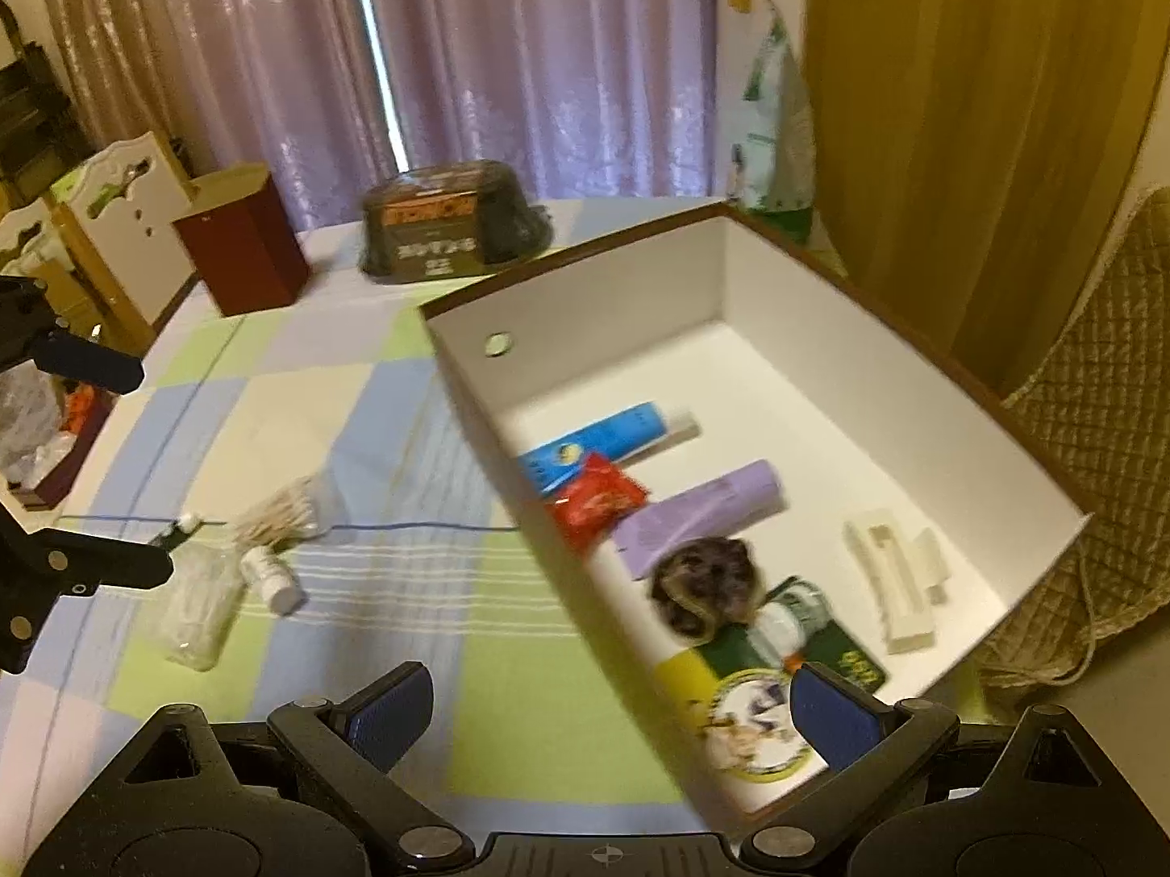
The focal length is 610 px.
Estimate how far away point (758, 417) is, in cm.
43.9
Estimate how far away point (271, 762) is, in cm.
7.6
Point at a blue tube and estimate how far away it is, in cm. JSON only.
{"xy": [623, 434], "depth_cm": 41.0}
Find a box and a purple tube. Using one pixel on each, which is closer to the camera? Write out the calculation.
Box: at (238, 237), depth ~ 49.4 cm
Purple tube: at (713, 509), depth ~ 37.2 cm
Depths: 37.2 < 49.4
Answer: purple tube
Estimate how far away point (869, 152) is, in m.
0.574
